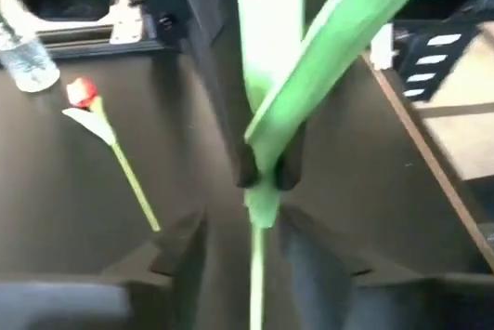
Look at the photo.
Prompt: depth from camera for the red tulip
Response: 455 millimeters.

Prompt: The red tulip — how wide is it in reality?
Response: 43 millimeters.

